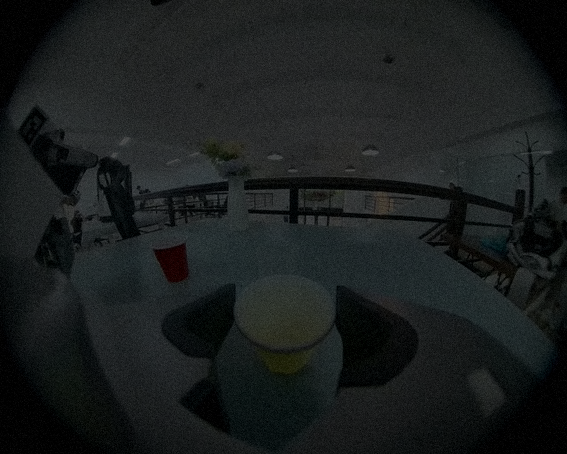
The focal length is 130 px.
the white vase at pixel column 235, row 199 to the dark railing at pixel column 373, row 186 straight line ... 0.80 m
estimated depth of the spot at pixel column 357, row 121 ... 3.56 m
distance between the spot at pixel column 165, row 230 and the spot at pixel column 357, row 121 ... 5.46 m
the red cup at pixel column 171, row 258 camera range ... 0.20 m
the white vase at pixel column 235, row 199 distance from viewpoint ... 0.55 m
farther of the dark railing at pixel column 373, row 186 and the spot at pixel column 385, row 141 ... the spot at pixel column 385, row 141
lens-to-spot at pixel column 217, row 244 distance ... 0.42 m
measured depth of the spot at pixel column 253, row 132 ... 4.62 m
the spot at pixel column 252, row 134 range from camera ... 4.74 m
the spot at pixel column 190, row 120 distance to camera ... 2.78 m
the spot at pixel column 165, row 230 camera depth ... 0.56 m
